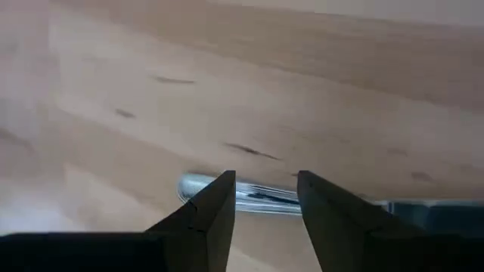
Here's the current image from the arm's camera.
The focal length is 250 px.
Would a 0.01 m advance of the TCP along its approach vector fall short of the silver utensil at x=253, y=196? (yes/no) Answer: Yes
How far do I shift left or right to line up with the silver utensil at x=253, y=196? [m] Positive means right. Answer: -0.005
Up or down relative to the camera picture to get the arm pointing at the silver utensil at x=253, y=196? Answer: down
